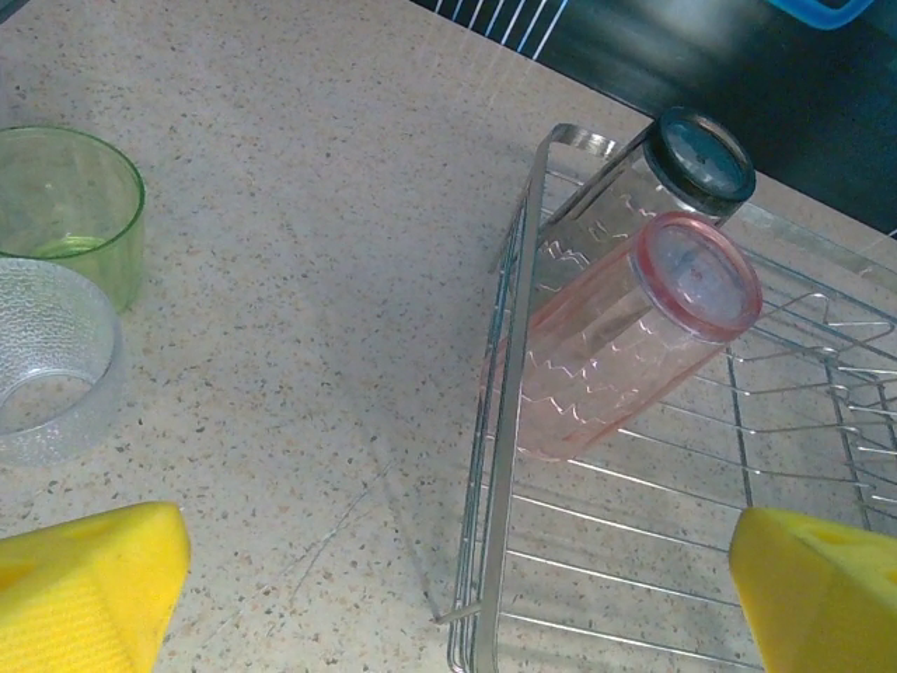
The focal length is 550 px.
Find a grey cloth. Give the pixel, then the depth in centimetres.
I can't see the grey cloth here.

Before approaching the green cup at 70,198, how far must I move horizontally and vertically to be lined up?
left by 20.0 cm, up by 1.0 cm

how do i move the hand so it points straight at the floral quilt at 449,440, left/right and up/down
I can't see the floral quilt here.

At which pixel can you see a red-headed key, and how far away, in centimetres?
I don't see any red-headed key in this image.

